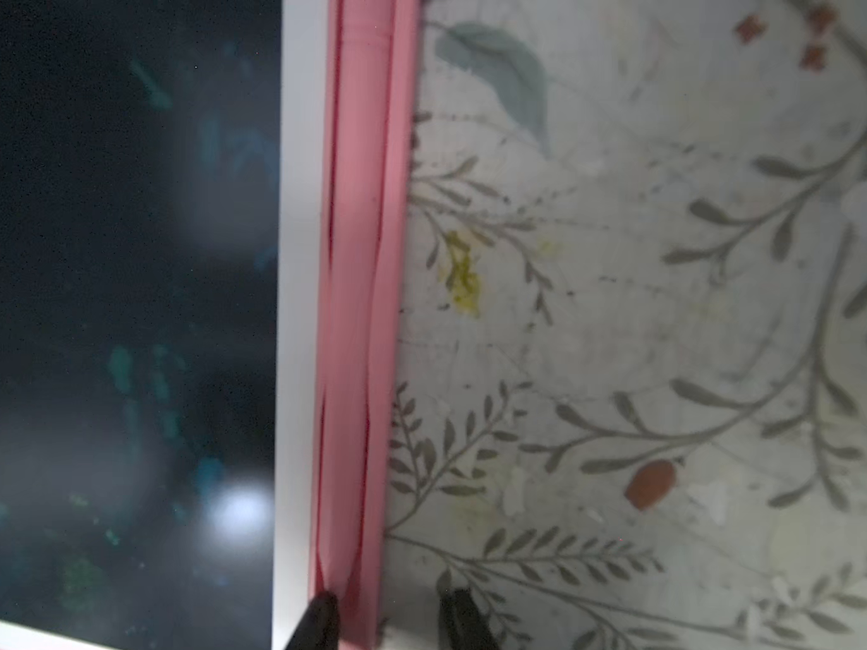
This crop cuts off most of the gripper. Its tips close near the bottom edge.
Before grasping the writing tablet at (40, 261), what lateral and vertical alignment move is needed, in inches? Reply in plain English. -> The horizontal and vertical correction to target the writing tablet at (40, 261) is 3.1 inches to the left and 2.6 inches up.
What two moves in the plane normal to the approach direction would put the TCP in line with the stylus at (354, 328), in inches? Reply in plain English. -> Centering the claw on the stylus at (354, 328) means moving it 0.4 inches to the left and 2.2 inches up.
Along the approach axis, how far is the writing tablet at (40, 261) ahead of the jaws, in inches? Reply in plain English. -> The axial distance from the jaws to the writing tablet at (40, 261) is 1.2 inches.
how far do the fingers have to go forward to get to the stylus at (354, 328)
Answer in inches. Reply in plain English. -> The forward offset of the stylus at (354, 328) from the gripper's fingertips along the tool axis is 0.7 inches.
